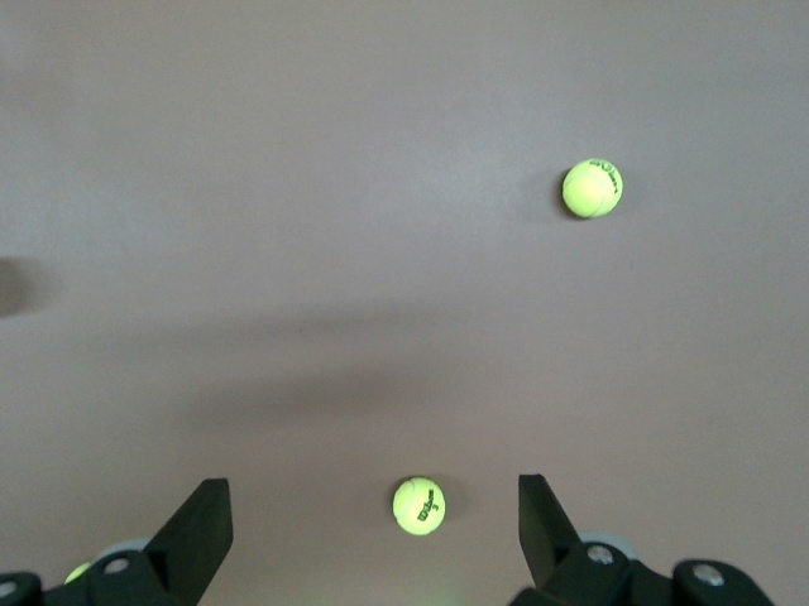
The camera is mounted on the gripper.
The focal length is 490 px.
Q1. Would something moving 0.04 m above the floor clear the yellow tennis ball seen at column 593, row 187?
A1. No

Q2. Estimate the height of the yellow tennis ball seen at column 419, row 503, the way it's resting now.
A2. 0.061 m

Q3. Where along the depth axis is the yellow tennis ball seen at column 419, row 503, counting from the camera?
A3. 0.621 m

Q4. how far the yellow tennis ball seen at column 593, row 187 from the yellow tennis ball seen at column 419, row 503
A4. 0.438 m

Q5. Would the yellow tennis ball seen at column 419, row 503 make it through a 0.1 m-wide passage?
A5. Yes

